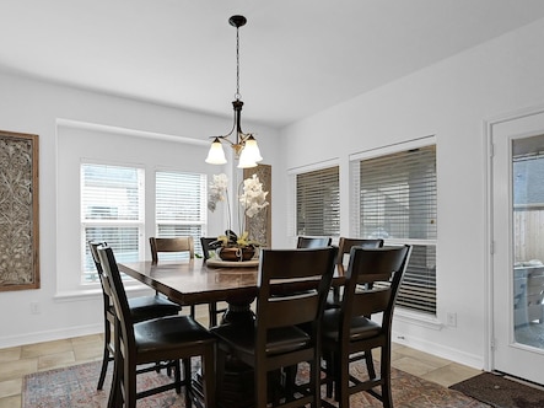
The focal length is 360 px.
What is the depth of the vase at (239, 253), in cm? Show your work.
Opposite edges: (218, 254), (255, 253)
Physical span: about 25.7 cm
Span in the image = sqrt((255 - 218)^2 + (254 - 253)^2) = 37 px
Distance from the camera = focal length * physical span / span in the image = 360 * 25.7 / 37 = 250.1 cm
